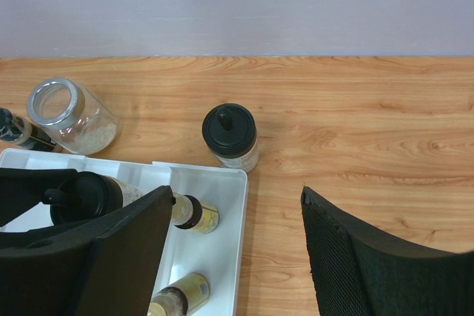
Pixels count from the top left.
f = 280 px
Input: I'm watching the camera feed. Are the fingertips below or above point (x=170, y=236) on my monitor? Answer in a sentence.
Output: In the image, the fingertips are above point (x=170, y=236).
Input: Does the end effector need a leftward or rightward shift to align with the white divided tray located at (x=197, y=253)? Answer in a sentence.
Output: In this image, the white divided tray located at (x=197, y=253) sits on the gripper's left.
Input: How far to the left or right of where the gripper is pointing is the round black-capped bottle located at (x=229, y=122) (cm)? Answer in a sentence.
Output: Lining my fingers up with the round black-capped bottle located at (x=229, y=122) takes a sideways move of 1.1 cm to the left.
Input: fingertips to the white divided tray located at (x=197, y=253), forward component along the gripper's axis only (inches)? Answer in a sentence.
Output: Along the tool axis, the white divided tray located at (x=197, y=253) sits beyond the tool tip by 2.7 in.
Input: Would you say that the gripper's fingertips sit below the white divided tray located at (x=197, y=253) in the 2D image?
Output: No.
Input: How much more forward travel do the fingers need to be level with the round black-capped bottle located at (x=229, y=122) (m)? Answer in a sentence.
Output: In the pointing direction, the distance still to close between the jaws and the round black-capped bottle located at (x=229, y=122) is 0.141 m.
